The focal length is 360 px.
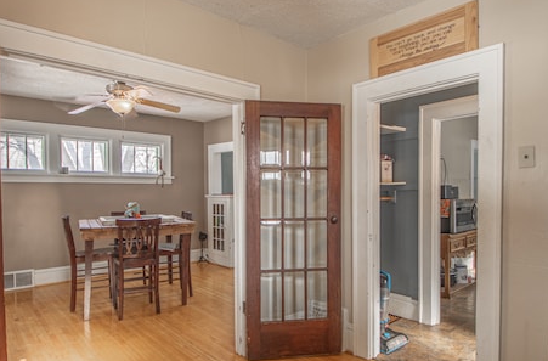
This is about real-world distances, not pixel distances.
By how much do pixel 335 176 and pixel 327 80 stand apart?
2.79 ft

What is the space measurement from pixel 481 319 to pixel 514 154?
3.24 ft

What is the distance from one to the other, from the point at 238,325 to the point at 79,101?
4086 millimetres

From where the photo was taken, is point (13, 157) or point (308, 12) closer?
point (308, 12)

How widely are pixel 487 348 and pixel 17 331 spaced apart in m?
3.91

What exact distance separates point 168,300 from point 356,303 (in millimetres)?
2464

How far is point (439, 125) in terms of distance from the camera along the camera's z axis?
3.51 m

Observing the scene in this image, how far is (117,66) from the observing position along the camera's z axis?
2172mm

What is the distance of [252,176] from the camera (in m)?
2.72

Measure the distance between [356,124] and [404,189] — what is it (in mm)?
1241

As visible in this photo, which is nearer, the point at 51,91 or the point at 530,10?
the point at 530,10

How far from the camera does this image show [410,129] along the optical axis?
3.68m

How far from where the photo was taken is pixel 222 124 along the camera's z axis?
6383 mm

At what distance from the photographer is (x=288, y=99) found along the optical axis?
3145 millimetres

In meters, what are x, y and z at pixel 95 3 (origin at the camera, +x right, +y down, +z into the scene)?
(-1.01, -1.00, 2.12)

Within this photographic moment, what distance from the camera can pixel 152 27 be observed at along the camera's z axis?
2355mm

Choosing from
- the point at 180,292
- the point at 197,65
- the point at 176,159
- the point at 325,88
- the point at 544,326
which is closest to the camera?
the point at 544,326

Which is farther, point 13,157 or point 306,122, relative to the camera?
point 13,157

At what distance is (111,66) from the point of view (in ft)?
7.05

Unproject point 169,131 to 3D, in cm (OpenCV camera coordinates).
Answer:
(-180, -83, 632)

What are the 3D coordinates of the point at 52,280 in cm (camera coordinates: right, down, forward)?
(-314, 143, 509)

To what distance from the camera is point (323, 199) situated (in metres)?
2.88

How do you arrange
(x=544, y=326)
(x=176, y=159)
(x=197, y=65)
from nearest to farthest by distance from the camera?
(x=544, y=326) → (x=197, y=65) → (x=176, y=159)
